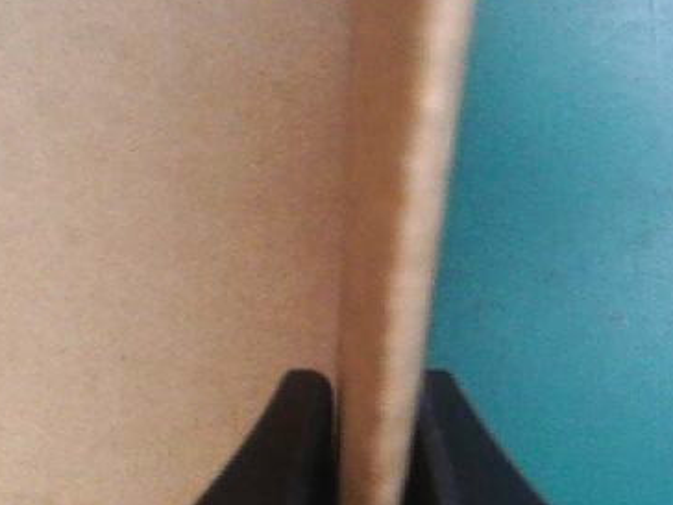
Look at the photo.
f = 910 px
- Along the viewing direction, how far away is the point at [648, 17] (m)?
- Roughly 0.157 m
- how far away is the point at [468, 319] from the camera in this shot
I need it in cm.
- Roughly 18.3 cm
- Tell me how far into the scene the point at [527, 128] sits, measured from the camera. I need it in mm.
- Roughly 168 mm
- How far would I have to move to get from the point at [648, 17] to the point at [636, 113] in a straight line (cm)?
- Roughly 1.7 cm
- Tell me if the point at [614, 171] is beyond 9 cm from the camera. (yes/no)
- Yes
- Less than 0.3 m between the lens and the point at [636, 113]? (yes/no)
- Yes
